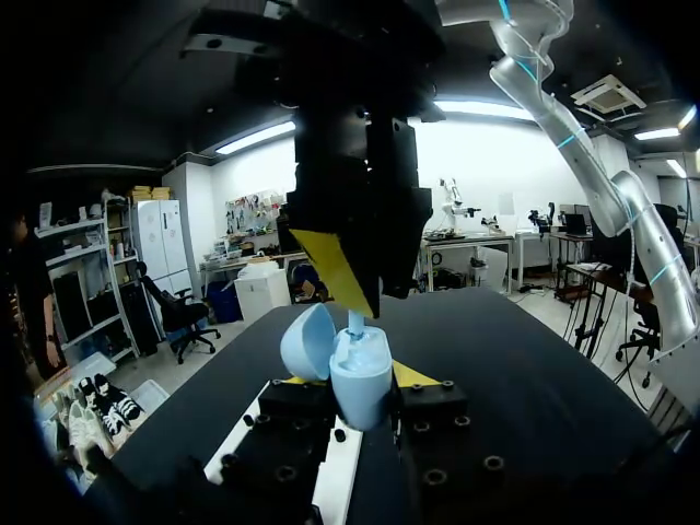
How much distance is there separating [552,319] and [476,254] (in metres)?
1.41

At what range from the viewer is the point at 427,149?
2702 mm

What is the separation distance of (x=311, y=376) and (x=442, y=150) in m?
3.29

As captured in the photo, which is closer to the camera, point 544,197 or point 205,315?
point 205,315

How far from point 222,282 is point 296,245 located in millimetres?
1506

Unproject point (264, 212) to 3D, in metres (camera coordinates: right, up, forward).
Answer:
(-1.527, 0.942, 3.133)

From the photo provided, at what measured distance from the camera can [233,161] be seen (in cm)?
305.8

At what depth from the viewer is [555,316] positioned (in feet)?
5.49

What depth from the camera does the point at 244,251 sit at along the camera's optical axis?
314.0 cm

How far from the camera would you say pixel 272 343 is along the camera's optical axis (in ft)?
1.50

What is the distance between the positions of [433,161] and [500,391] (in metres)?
3.08

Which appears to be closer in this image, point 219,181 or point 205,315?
point 205,315

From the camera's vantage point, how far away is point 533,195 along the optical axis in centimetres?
257.2

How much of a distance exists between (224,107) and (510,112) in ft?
13.54

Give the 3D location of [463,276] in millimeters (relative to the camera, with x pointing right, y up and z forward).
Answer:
(1255, -7, 2809)

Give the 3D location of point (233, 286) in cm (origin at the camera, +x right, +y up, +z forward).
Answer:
(-184.4, -14.5, 283.6)

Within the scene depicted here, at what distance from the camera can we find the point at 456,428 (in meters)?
0.06

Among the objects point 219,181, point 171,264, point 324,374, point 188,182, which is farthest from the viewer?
point 219,181

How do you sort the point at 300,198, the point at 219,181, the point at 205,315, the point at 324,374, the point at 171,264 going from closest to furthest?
the point at 300,198
the point at 324,374
the point at 205,315
the point at 171,264
the point at 219,181

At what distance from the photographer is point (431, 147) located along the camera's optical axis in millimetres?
2687

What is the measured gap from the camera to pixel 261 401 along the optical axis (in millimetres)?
75

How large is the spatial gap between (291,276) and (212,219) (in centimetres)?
197.7
